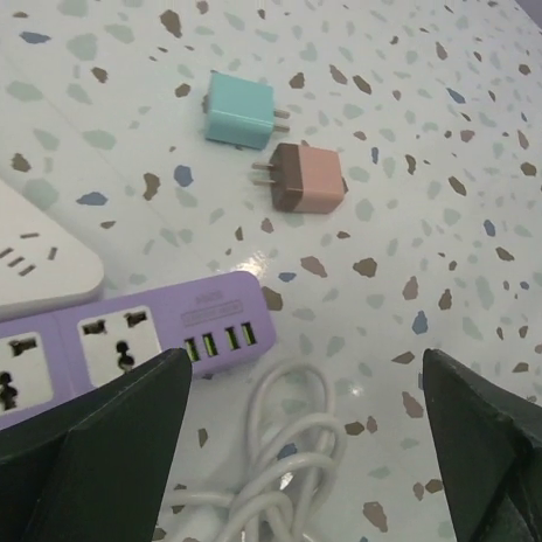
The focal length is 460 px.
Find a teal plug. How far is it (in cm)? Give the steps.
Pixel: (241, 111)
Endpoints: (207, 104), (274, 118)
Span in the image = sqrt((274 - 207)**2 + (118 - 104)**2) = 68 px
True span ~ 4.4 cm
Depth = focal length * true span / span in the image = 460 * 4.4 / 68 = 29.8 cm
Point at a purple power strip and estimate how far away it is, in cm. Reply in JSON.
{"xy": [214, 318], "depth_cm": 24.4}
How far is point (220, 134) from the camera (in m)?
0.30
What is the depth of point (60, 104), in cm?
27.9
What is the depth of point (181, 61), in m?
0.33
